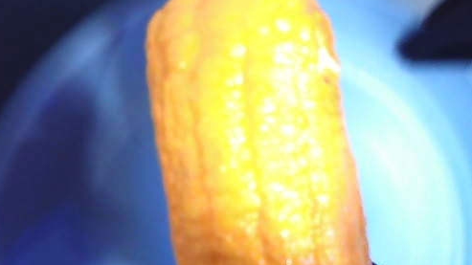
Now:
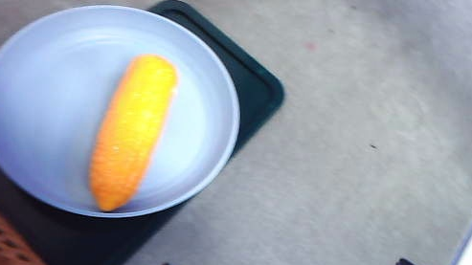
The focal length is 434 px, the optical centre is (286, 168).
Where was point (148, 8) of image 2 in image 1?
out of view
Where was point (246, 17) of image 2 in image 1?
out of view
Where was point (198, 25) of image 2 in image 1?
out of view
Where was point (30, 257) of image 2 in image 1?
out of view
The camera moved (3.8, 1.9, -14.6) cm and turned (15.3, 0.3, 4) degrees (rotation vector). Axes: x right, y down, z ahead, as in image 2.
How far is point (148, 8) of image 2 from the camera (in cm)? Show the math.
In image 1: out of view, so can't triangulate
Estimated depth ≈ 45.7 cm
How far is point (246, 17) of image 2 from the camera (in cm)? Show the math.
In image 1: out of view, so can't triangulate
Estimated depth ≈ 48.6 cm
